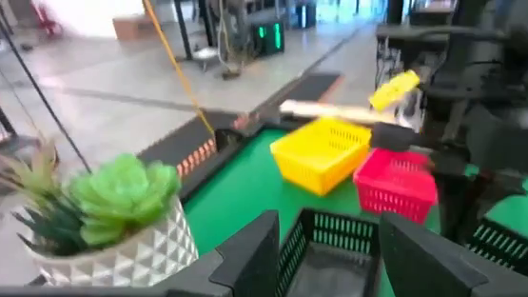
[request] As seen in the picture, which way should the gripper move horizontally to close the gap between itself and the red basket at (391,196)?
[reply] Right
[request] is the black basket at (326,290) down or up from the red basket at (391,196) in the frame
[reply] Down
